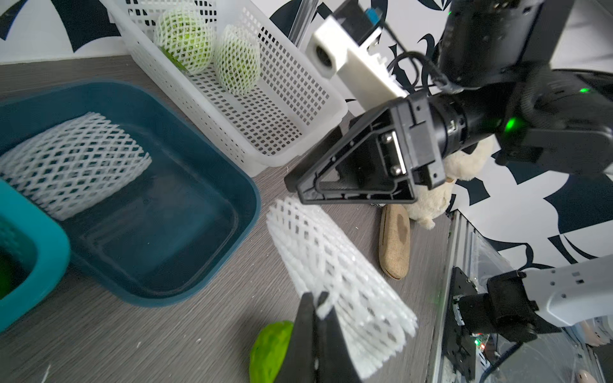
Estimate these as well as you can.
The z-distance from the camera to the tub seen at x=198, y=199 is 30.0 cm.
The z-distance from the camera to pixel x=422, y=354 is 36.6 cm.
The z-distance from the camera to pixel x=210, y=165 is 29.5 cm.
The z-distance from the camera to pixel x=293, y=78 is 45.2 cm.
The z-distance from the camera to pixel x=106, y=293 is 21.6 cm.
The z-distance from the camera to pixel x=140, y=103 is 27.7 cm.
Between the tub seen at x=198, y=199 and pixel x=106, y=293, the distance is 12.8 cm.
